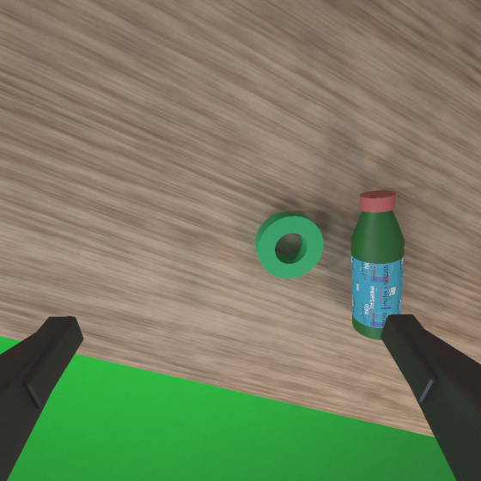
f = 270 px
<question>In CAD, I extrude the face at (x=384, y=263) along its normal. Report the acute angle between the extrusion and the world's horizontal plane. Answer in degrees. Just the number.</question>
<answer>75</answer>
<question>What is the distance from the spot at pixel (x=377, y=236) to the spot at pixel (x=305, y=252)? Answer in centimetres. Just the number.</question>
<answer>6.6</answer>
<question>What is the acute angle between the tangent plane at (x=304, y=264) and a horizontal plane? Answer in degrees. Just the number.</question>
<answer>1</answer>
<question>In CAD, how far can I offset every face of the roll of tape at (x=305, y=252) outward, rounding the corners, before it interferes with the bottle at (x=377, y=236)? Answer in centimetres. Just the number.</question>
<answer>2.9</answer>
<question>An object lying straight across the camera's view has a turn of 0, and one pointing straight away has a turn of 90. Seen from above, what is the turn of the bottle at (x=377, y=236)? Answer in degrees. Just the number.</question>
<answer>81</answer>
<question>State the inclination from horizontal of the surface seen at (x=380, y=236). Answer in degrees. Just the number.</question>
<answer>29</answer>
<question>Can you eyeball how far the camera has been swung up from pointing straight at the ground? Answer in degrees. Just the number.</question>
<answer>21</answer>
